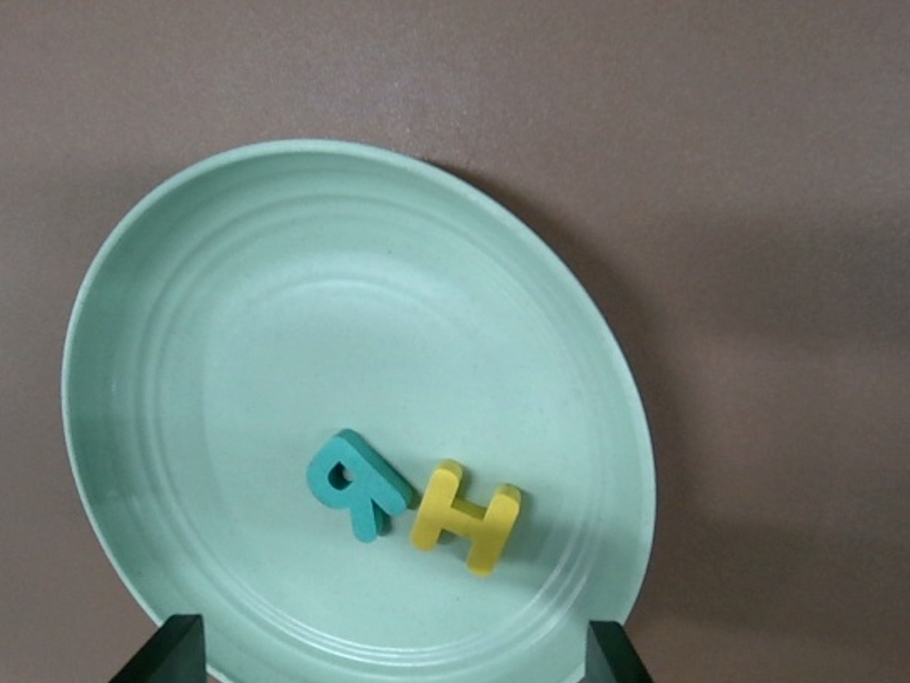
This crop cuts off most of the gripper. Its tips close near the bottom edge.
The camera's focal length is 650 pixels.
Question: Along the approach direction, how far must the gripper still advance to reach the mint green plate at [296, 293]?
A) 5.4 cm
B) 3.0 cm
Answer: A) 5.4 cm

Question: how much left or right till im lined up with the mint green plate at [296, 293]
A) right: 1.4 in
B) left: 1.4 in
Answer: B) left: 1.4 in

